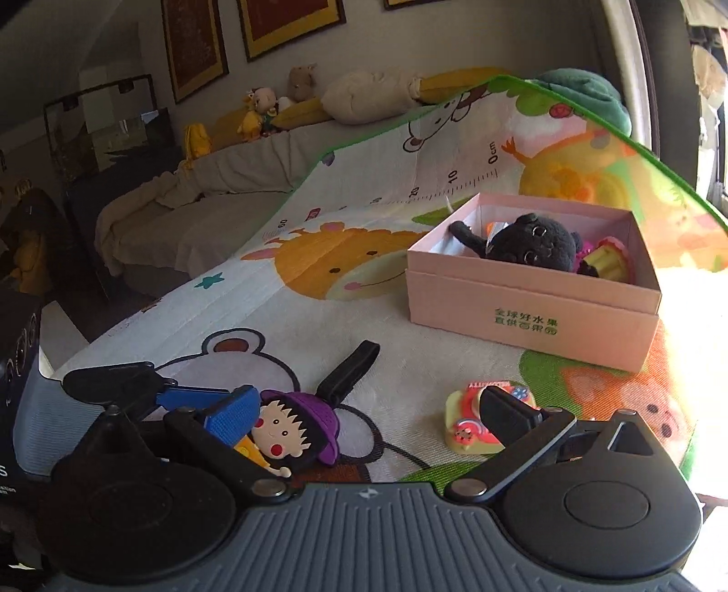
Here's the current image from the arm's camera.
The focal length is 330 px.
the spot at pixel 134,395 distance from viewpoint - 17.2 cm
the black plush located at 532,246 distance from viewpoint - 22.0 cm
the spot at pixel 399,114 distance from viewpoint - 111.0 cm
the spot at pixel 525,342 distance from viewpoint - 23.8 cm
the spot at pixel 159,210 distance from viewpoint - 180.2 cm
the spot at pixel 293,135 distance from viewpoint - 140.4 cm
